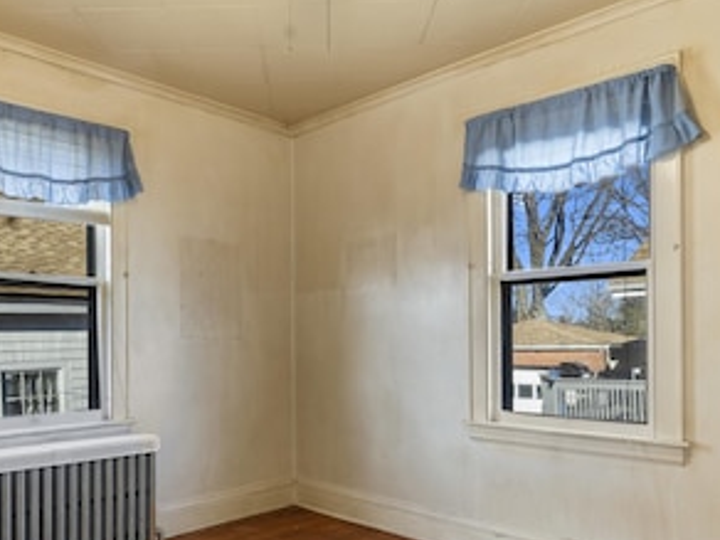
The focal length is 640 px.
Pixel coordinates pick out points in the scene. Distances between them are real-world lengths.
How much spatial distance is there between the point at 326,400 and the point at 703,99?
9.19 ft

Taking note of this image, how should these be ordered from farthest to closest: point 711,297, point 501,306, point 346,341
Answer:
point 346,341 → point 501,306 → point 711,297

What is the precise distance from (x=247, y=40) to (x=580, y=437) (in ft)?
8.85

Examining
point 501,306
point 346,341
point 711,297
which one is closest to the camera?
point 711,297

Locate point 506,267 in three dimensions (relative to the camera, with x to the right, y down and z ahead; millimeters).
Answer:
(804, 2, 3732)

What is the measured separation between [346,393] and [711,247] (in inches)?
91.1

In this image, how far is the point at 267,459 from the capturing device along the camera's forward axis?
4443 mm

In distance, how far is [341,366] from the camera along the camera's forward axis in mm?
4384

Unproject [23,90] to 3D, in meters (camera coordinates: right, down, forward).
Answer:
(-1.86, -0.98, 3.39)

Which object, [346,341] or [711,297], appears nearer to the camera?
[711,297]

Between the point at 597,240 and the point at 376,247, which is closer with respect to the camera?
the point at 597,240

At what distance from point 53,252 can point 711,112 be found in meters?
3.38

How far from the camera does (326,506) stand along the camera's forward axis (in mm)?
4374

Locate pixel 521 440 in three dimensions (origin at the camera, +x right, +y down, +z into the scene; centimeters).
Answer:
(85, 93, 348)

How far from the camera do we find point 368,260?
14.1ft

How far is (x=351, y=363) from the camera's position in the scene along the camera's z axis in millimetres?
4330

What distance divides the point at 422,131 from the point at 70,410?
8.88ft

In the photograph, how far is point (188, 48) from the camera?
3.53 meters

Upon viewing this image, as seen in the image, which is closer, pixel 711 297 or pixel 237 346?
pixel 711 297

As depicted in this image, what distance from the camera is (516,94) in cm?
370

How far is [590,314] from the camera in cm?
342

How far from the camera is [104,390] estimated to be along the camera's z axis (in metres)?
3.63

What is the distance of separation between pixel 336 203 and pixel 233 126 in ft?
2.95
